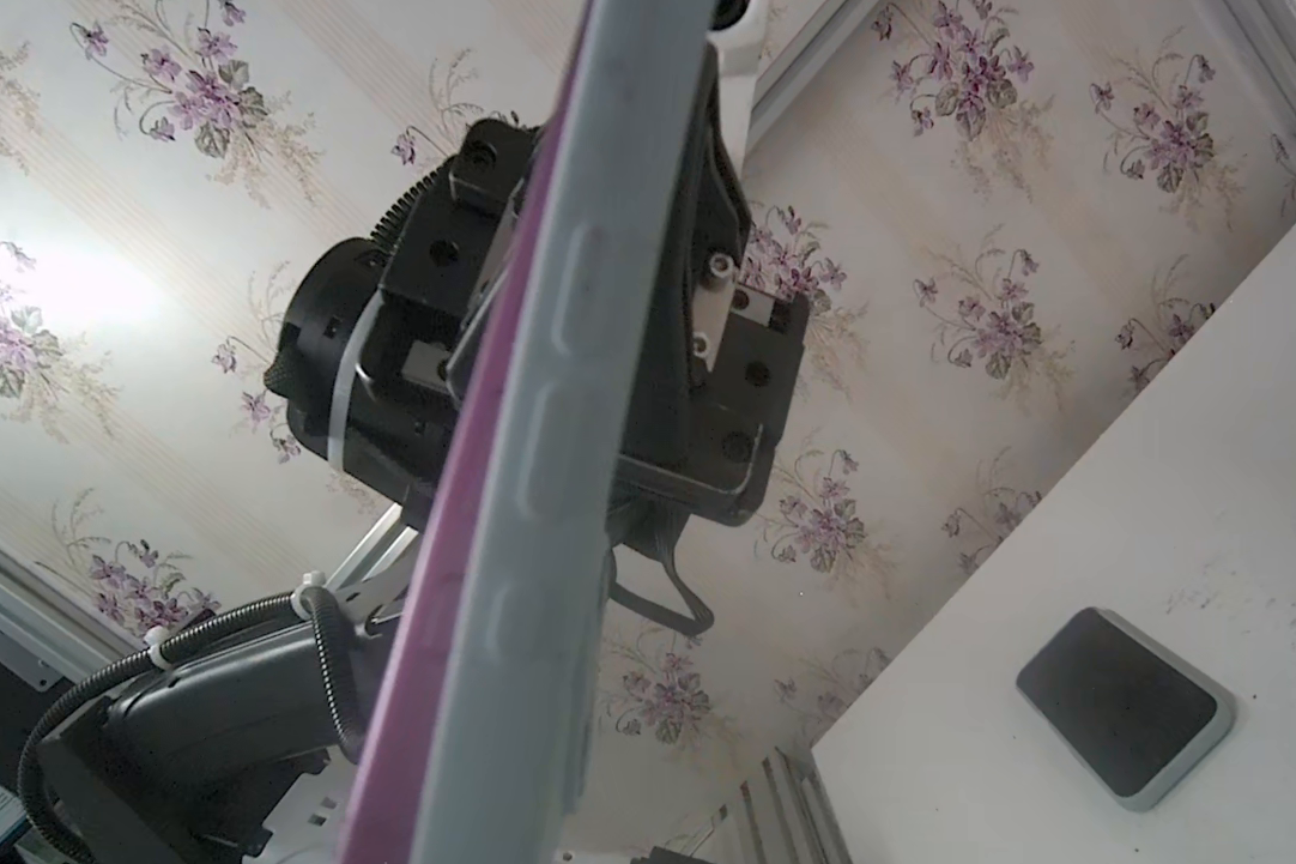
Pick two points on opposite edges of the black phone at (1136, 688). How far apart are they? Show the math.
Actual size ~ 7.6 cm
Edges: (1074, 750), (1172, 653)
Size in the image = sqrt((1172 - 1074)**2 + (750 - 653)**2) = 138 px
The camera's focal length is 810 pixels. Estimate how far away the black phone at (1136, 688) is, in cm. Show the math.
Depth = focal length * actual size / size in the image = 810 * 7.6 / 138 = 44.6 cm
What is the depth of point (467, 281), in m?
0.194
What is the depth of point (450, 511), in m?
0.073
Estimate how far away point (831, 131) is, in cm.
68.5
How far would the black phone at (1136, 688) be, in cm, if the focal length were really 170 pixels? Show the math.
Depth = focal length * actual size / size in the image = 170 * 7.6 / 138 = 9.4 cm
